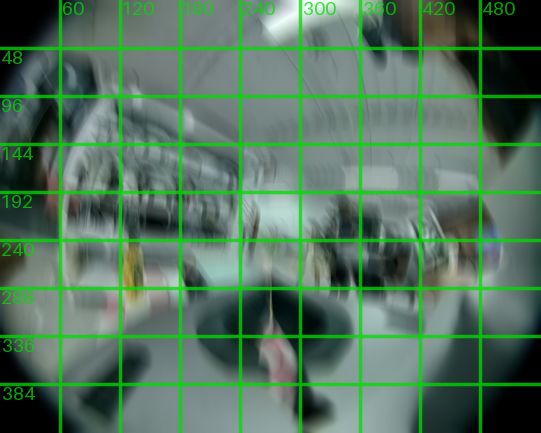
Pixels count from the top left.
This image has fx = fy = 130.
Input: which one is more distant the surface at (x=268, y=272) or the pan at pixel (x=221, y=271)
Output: the surface at (x=268, y=272)
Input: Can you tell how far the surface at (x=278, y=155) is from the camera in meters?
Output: 2.85 m
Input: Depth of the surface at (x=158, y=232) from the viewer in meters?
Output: 1.44 m
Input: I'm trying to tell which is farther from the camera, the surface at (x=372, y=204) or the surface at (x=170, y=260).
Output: the surface at (x=372, y=204)
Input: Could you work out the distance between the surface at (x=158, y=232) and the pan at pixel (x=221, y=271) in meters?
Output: 1.76 m
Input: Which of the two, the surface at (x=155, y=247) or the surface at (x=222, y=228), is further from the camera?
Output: the surface at (x=222, y=228)
